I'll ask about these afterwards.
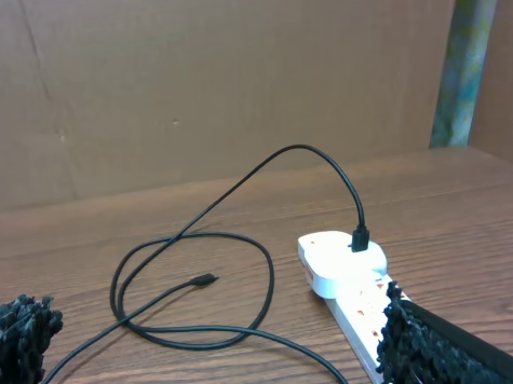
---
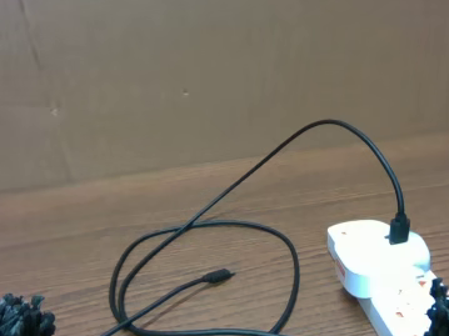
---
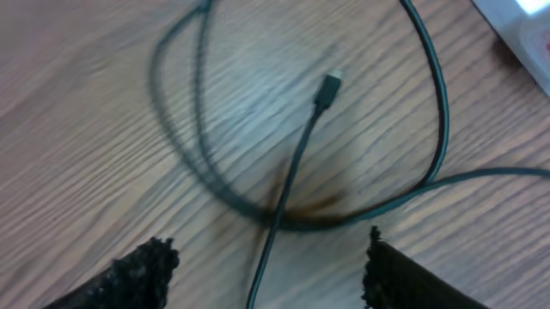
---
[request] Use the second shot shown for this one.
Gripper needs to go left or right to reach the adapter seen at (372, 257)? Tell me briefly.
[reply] Right, as far as I can tell.
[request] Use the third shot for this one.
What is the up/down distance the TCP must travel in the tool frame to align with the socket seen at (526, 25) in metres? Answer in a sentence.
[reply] I'd say 0.072m up.
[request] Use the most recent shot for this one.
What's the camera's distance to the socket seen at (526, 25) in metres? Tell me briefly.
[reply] Estimated at 0.155m.
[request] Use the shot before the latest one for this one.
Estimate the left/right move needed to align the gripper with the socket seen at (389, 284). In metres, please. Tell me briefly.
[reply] Close to 0.115m right.
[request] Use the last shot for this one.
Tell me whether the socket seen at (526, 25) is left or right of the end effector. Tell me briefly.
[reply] Right for the socket seen at (526, 25).
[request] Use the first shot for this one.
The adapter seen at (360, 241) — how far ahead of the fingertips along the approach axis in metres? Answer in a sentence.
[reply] I'd say 0.193m.
